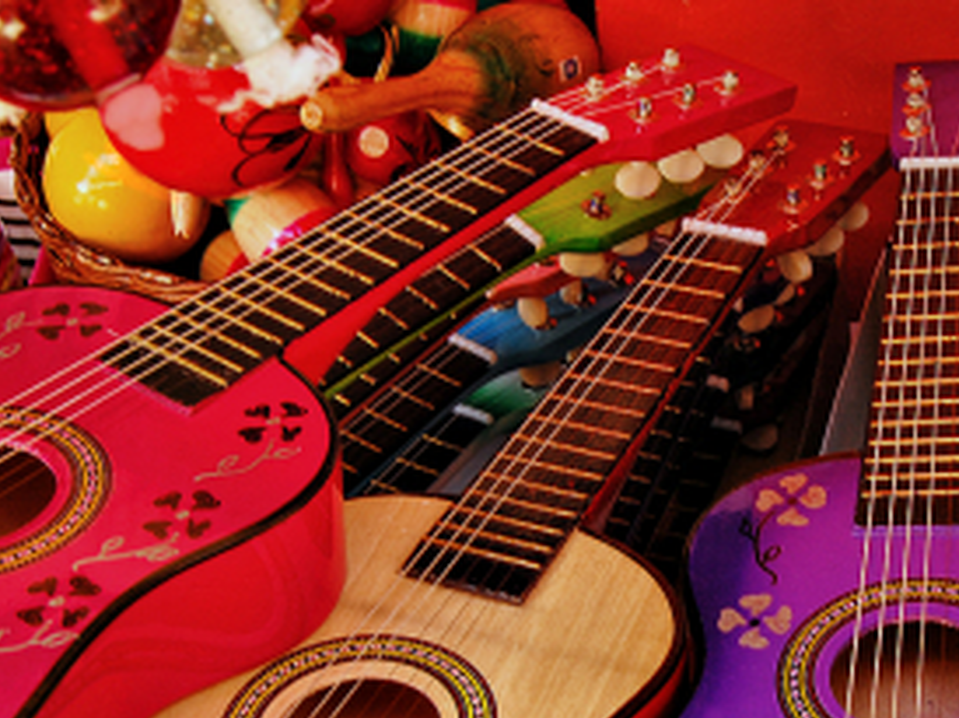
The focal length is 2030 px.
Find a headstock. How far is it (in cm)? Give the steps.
Location: (670, 103)
Edge pixels: (537, 106), (792, 85)
Size in the image = sqrt((792 - 537)**2 + (106 - 85)**2) = 256 px
Real size ~ 12.3 cm
Distance = focal length * real size / size in the image = 2030 * 12.3 / 256 = 97.5 cm
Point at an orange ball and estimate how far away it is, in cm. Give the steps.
Location: (117, 197)
Edge pixels: (47, 148), (187, 250)
Size in the image = sqrt((187 - 47)**2 + (250 - 148)**2) = 173 px
Real size ~ 8.3 cm
Distance = focal length * real size / size in the image = 2030 * 8.3 / 173 = 97.4 cm
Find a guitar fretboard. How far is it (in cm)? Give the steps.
Location: (337, 260)
Edge pixels: (138, 380), (572, 127)
Size in the image = sqrt((572 - 138)**2 + (380 - 127)**2) = 502 px
Real size ~ 21.5 cm
Distance = focal length * real size / size in the image = 2030 * 21.5 / 502 = 86.9 cm
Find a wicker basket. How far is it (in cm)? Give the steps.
Location: (71, 246)
Edge pixels: (12, 148), (166, 302)
Size in the image = sqrt((166 - 12)**2 + (302 - 148)**2) = 218 px
Real size ~ 10.6 cm
Distance = focal length * real size / size in the image = 2030 * 10.6 / 218 = 98.7 cm
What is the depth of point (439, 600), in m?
0.811
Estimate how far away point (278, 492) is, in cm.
77.6
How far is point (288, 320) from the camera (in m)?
0.839
